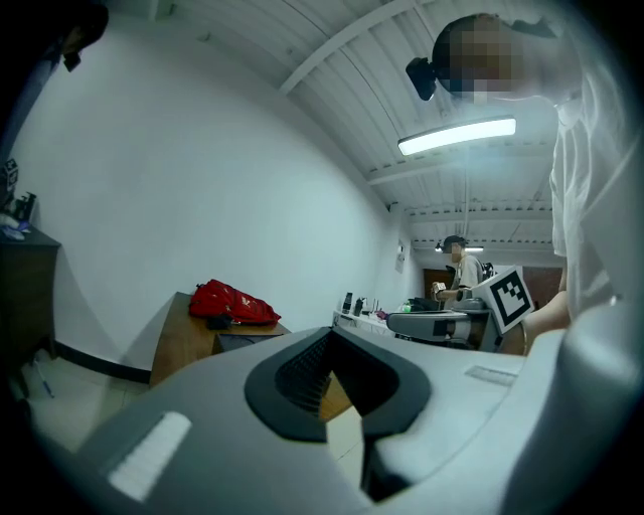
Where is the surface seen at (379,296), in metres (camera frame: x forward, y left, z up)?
(2.435, -0.939, -0.658)

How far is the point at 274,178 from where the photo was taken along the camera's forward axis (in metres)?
1.150

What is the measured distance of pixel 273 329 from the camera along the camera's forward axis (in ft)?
2.454

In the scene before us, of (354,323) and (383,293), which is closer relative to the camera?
(354,323)

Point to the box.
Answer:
[246, 339]

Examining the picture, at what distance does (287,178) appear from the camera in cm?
124.2

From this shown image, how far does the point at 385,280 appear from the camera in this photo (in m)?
2.474

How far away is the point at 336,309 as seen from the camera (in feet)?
5.810

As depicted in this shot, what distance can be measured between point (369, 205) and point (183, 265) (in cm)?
240.9

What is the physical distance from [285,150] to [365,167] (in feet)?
4.892

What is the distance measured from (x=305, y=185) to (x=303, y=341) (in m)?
1.510

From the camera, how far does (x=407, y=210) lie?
302.2 centimetres

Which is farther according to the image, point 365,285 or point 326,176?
point 365,285

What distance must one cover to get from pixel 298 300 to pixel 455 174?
9.103 feet

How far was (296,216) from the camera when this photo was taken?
1.331 meters

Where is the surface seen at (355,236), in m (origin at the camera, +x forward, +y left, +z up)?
(2.018, -0.427, 0.278)

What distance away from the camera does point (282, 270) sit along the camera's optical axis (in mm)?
1253

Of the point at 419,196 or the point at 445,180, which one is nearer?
the point at 445,180
